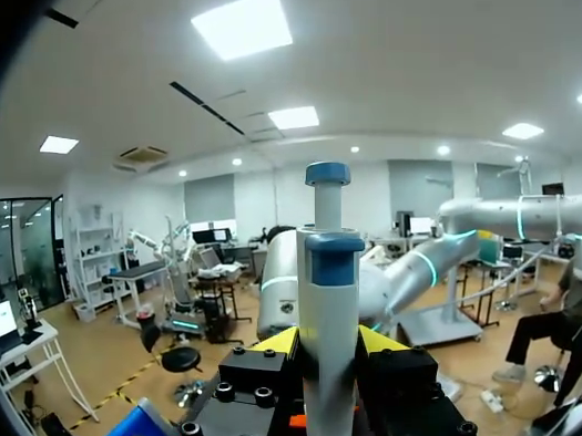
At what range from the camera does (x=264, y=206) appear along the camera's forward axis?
562.4 cm

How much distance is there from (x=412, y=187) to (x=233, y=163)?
4.054 metres

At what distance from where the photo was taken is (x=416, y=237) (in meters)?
4.529

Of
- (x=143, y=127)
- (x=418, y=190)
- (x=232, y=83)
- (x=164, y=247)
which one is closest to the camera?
(x=232, y=83)

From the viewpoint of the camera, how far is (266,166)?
5.405 meters

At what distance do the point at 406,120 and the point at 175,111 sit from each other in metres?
3.067

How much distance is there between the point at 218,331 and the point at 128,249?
4.916ft

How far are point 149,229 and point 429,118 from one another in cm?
595.4

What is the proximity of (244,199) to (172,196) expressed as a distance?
2.110 metres

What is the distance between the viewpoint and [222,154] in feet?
12.946

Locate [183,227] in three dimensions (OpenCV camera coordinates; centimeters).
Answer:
(-163.6, 10.9, 330.9)

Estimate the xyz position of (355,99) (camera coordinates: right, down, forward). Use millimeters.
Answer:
(705, -1435, 2469)

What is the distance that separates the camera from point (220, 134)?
3322 millimetres

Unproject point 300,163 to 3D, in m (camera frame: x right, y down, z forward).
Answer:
(0.210, -1.271, 5.356)

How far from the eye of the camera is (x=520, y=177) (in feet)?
13.067

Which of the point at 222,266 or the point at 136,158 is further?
the point at 136,158

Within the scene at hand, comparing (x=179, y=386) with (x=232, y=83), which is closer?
(x=179, y=386)

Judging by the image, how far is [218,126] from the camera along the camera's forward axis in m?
3.032

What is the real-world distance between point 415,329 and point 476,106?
283.5 cm

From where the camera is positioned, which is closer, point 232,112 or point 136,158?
point 232,112

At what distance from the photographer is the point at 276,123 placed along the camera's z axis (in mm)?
3081

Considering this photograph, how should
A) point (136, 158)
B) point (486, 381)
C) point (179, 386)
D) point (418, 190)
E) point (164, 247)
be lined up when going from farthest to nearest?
point (418, 190) → point (136, 158) → point (164, 247) → point (179, 386) → point (486, 381)

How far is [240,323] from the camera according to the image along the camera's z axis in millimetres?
2748
